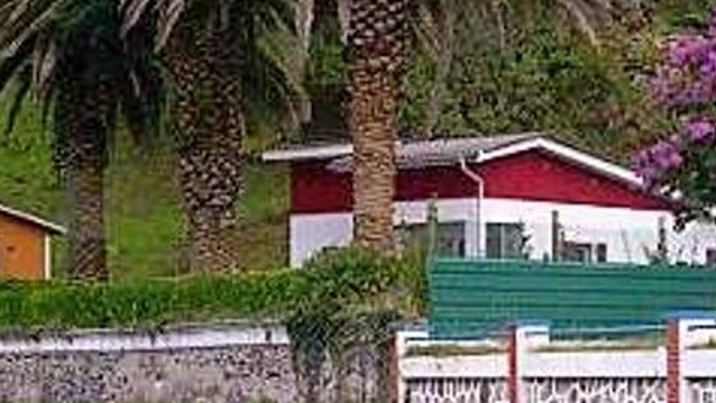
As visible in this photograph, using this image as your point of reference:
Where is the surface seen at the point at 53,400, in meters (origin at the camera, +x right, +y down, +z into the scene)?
(-4.74, 3.11, 37.63)

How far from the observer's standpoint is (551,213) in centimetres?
4335

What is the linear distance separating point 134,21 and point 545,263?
7.00 metres

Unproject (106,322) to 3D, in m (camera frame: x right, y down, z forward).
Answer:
(-3.76, 1.82, 36.17)

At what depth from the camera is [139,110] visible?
135 ft

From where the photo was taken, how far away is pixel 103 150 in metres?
40.9

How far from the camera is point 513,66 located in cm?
5968

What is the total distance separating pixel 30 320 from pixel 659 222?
1296 centimetres

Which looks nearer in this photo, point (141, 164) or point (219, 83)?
point (219, 83)

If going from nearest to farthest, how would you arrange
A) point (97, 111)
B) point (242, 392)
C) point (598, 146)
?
point (242, 392), point (97, 111), point (598, 146)

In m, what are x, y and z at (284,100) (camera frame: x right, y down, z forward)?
(-1.25, -1.72, 41.12)

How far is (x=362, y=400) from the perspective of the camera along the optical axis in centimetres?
3037

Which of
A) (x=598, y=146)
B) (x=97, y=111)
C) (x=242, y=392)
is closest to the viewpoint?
(x=242, y=392)

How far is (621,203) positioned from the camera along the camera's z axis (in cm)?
4507

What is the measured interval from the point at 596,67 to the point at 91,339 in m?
25.9

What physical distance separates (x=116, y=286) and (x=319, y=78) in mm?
25414

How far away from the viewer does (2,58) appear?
37.6 m

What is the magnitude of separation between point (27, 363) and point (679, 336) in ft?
52.6

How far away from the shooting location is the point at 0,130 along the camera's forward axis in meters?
70.4

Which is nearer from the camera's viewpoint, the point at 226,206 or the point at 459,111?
the point at 226,206

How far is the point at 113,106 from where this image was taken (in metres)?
41.1

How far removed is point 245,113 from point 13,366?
19.3ft

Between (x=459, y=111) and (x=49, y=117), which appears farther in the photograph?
(x=459, y=111)
